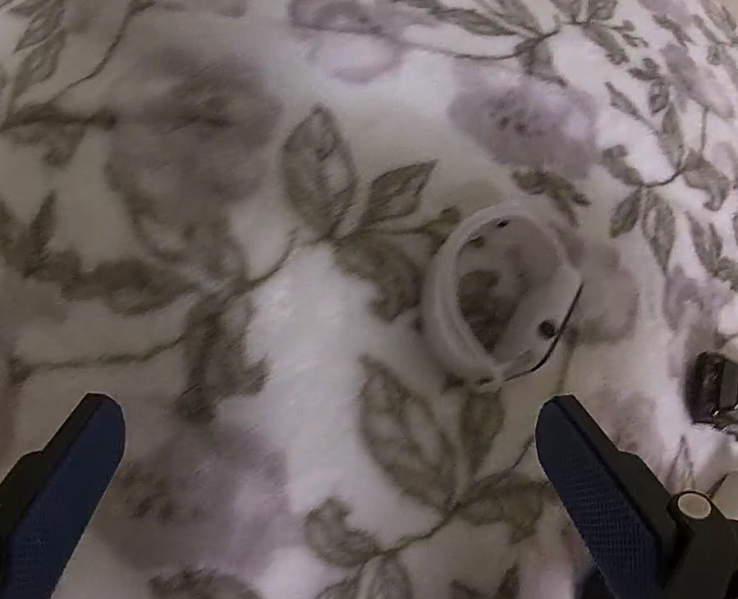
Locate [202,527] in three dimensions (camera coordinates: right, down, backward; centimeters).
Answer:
(-5.0, 7.2, -13.9)

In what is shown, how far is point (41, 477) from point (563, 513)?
173mm

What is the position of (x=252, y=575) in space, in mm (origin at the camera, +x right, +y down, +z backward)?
(-35, 89, -140)

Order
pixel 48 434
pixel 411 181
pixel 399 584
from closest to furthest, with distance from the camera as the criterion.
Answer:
pixel 48 434 < pixel 399 584 < pixel 411 181

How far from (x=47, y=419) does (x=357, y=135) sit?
14.4 cm

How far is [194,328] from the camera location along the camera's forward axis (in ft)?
0.492

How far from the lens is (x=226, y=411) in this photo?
14.8 cm

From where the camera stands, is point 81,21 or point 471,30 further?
point 471,30

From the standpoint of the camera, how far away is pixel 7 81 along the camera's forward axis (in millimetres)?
144

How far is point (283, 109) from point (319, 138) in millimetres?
17

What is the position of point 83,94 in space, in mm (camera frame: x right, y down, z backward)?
(-103, -73, -151)

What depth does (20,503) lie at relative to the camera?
0.064 m

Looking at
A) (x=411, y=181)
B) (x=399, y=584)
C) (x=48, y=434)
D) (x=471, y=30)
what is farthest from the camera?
(x=471, y=30)

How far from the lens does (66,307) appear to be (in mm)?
140

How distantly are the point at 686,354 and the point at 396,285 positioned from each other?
0.146 metres

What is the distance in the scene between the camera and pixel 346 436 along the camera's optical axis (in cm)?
15.6

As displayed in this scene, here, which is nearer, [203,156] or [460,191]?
[203,156]

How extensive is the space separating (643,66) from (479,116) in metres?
0.129

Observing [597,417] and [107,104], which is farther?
[597,417]

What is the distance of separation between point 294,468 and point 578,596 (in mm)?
130

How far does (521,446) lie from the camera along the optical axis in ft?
0.562

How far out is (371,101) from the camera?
0.178 metres

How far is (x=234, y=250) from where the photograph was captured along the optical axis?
6.19 inches
